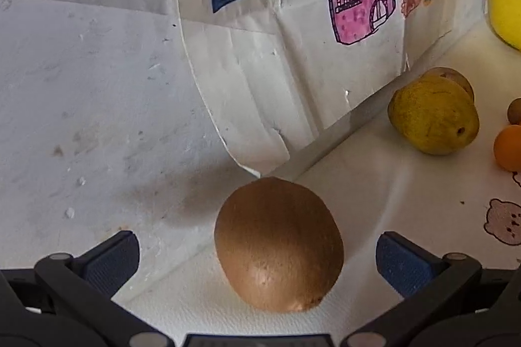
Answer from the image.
[request] Making a two-panel strip of the kiwi at pixel (519, 110) and the yellow-brown oval fruit at pixel (277, 236) arranged as they are in the photo, which panel goes on the right, the yellow-brown oval fruit at pixel (277, 236) or the kiwi at pixel (519, 110)?
[reply] the kiwi
[request] If this photo were rotated a full 360 degrees, would the kiwi at pixel (519, 110) end up to the left or right of the yellow-brown oval fruit at pixel (277, 236)?
[reply] right
